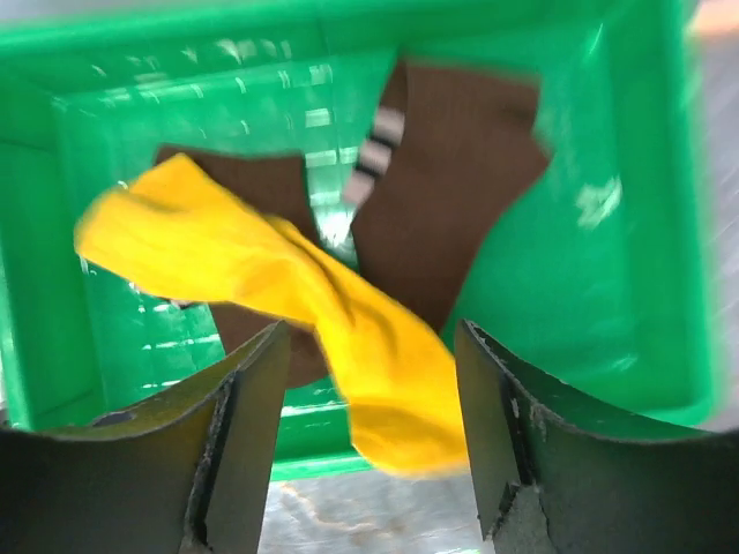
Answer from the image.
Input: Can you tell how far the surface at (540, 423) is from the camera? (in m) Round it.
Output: Close to 0.07 metres.
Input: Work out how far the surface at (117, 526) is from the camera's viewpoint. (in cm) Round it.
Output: The camera is 6 centimetres from the surface at (117, 526).
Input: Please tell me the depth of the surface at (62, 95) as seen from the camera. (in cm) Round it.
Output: Somewhere near 27 centimetres.
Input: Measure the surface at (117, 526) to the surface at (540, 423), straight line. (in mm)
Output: The distance is about 63 millimetres.
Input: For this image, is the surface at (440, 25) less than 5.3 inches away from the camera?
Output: no
